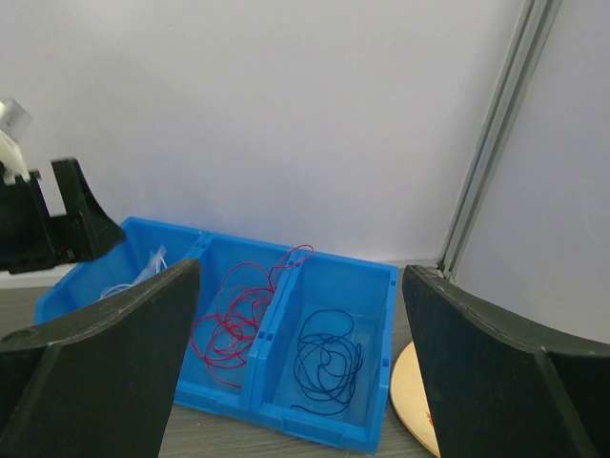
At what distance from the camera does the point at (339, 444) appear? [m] About 0.430 m.
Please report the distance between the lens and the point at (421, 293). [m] About 0.127 m.
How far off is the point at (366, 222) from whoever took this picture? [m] About 0.695 m.
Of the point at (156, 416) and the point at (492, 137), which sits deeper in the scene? The point at (492, 137).
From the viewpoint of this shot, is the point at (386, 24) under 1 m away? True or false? True.
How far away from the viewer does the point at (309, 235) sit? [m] About 0.698 m.
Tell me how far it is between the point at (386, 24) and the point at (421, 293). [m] About 0.482 m.
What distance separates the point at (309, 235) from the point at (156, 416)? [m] About 0.592 m.
